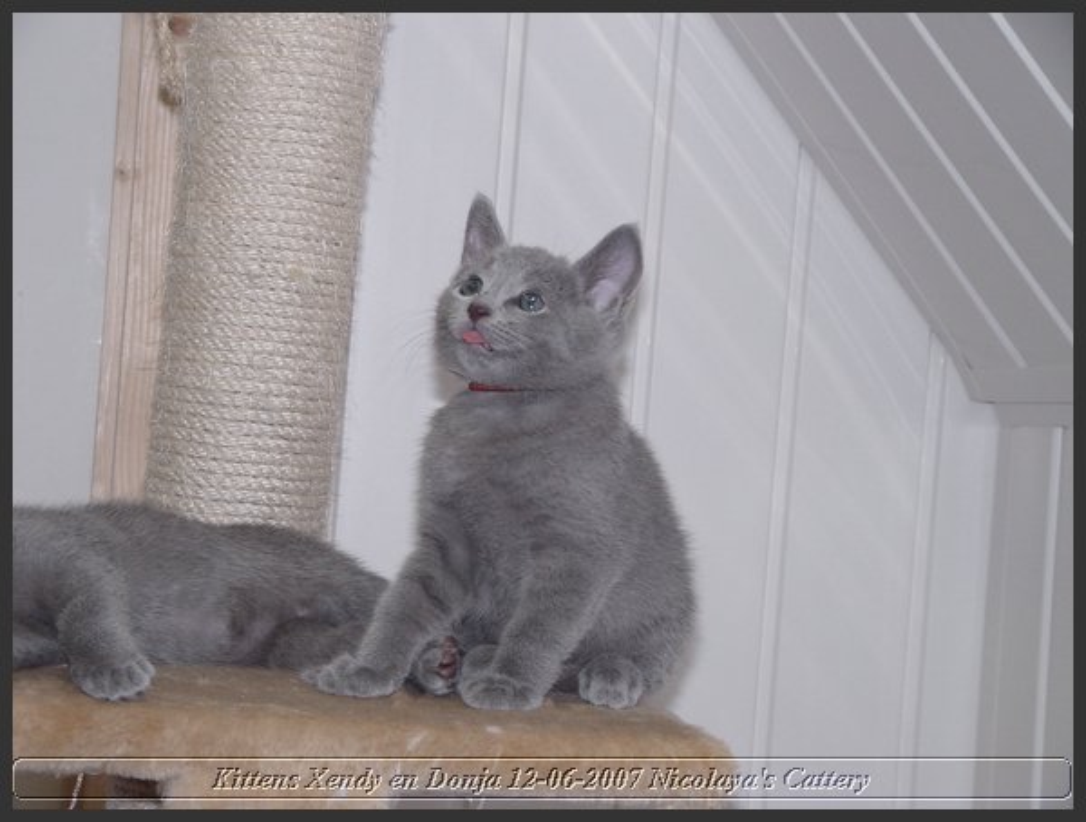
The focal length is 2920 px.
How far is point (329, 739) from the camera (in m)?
1.133
